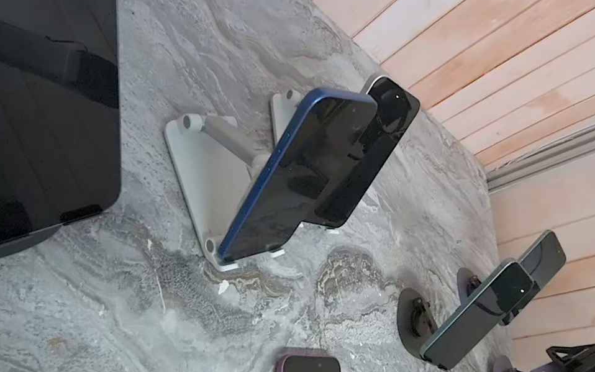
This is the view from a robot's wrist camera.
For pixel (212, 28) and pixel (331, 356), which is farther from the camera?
Pixel (212, 28)
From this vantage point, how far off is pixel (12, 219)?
About 21.6 centimetres
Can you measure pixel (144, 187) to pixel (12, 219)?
About 11.6 centimetres
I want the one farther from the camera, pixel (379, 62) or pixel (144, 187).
Pixel (379, 62)
